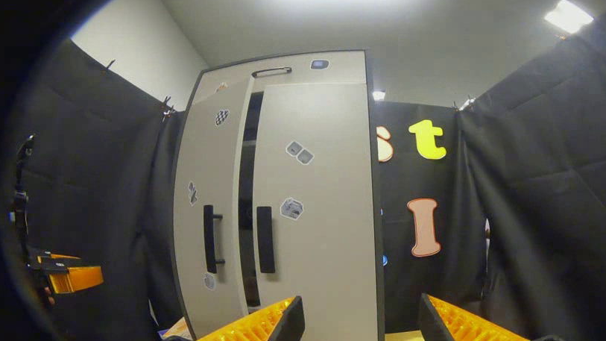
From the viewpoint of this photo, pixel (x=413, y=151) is 45.4 inches away.
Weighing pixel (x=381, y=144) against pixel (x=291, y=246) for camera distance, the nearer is pixel (x=291, y=246).
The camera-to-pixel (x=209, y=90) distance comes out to 26.9 inches.
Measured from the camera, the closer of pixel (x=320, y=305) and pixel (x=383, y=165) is pixel (x=320, y=305).
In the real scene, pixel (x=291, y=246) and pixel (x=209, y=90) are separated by 23.0 inches, point to point.
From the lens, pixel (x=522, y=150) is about 27.3 inches away.
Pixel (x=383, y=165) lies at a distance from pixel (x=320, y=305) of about 34.9 inches.
